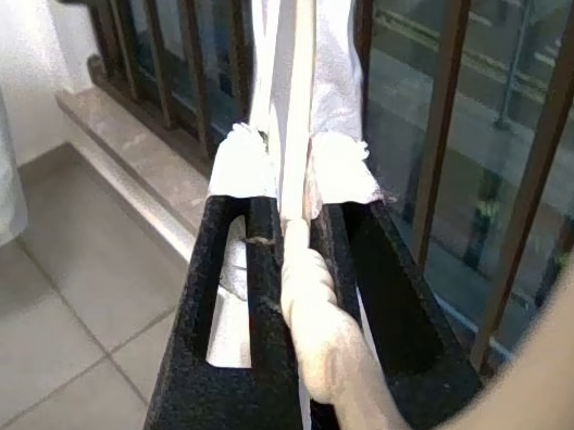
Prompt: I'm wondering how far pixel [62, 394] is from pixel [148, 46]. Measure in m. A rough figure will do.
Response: 0.7

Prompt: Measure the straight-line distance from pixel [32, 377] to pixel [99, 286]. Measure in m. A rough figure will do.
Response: 0.2

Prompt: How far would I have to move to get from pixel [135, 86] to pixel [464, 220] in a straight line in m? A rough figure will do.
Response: 0.8

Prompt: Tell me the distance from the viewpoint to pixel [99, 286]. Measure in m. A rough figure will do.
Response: 1.5

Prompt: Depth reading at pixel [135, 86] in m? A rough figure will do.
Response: 1.5

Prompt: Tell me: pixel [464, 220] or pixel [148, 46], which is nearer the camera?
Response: pixel [464, 220]

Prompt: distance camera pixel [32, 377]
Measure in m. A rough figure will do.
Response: 1.4

